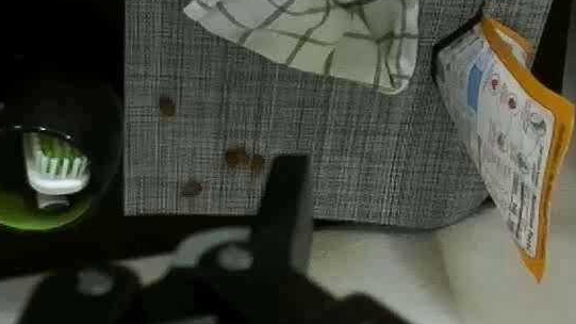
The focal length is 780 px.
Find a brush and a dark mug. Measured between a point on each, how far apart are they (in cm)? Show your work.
Brush: pixel (55, 164), depth ≈ 50.1 cm
Dark mug: pixel (15, 212), depth ≈ 53.1 cm
Offset in the image plane ≈ 5.3 cm
Depth offset = 53.1 - 50.1 = 3.0 cm
Distance = sqrt(offset in the image plane^2 + depth offset^2) = sqrt(5.3^2 + 3.0^2) = 6.1 cm
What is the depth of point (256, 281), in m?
0.109
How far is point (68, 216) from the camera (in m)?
0.534
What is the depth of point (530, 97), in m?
0.489
